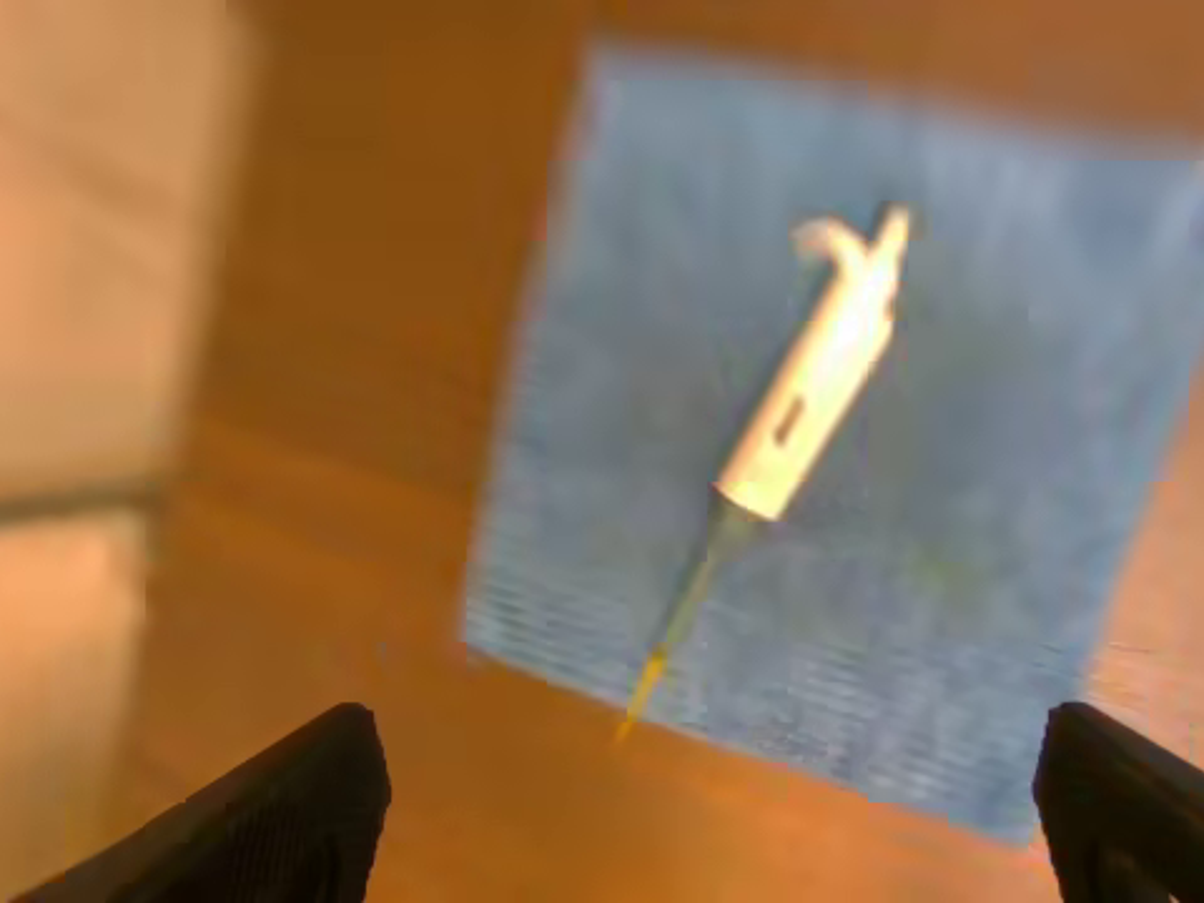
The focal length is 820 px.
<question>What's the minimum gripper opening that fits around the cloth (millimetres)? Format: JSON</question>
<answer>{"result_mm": 246}</answer>
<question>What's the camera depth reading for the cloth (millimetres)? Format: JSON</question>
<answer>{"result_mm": 304}</answer>
